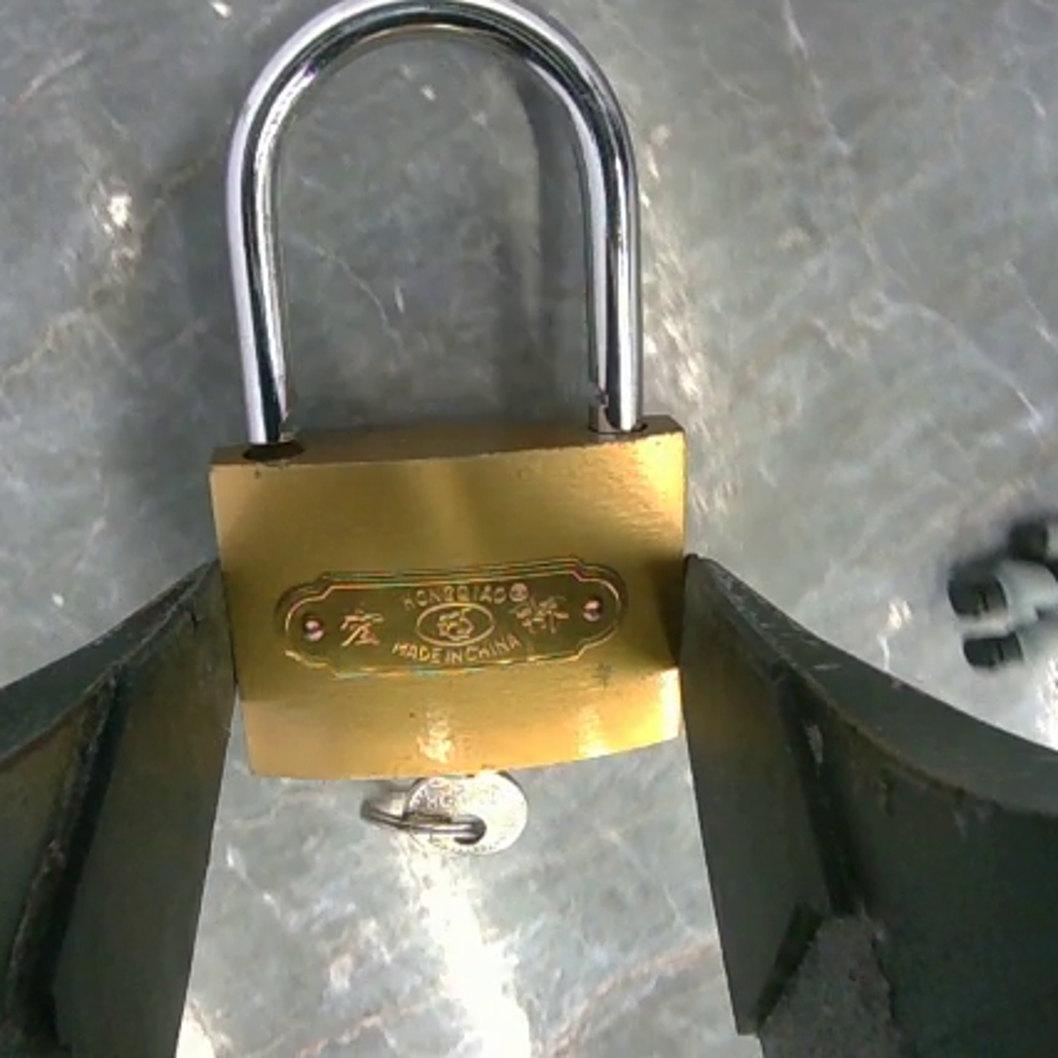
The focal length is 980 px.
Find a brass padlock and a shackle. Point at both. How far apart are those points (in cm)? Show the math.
Brass padlock: pixel (455, 592), depth ~ 13.6 cm
Shackle: pixel (406, 8), depth ~ 12.6 cm
Gap across the image ~ 7.7 cm
Depth gap = 13.6 - 12.6 = 1.0 cm
Straight-line distance = sqrt(gap across the image**2 + depth gap**2) = sqrt(7.7**2 + 1.0**2) = 7.8 cm
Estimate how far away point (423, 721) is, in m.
0.142
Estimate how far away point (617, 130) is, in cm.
13.3
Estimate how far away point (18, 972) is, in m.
0.073
